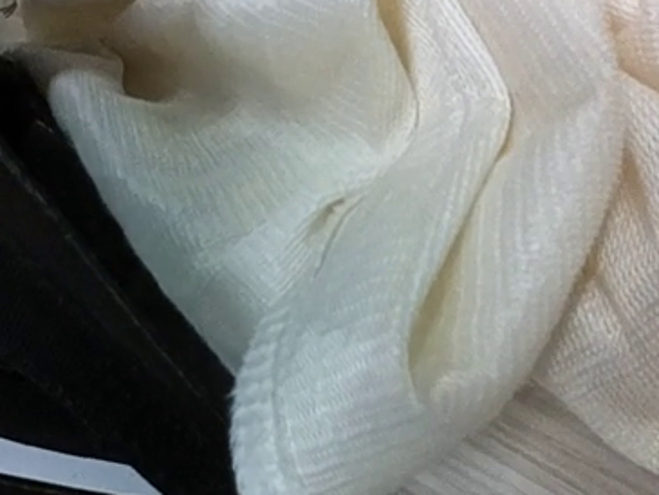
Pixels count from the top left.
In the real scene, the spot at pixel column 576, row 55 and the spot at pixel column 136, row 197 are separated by 6.3 centimetres, point to point.
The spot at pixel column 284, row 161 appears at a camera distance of 8.1 centimetres.
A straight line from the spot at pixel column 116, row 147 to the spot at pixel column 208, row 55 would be 2.0 centimetres long.
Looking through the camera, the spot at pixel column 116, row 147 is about 8.9 centimetres away.
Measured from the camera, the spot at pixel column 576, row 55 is 5.2 centimetres away.
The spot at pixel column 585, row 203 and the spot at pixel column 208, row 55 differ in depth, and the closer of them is the spot at pixel column 585, row 203.
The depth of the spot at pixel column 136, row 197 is 8.7 centimetres.
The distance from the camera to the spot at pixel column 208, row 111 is 8.8 centimetres.
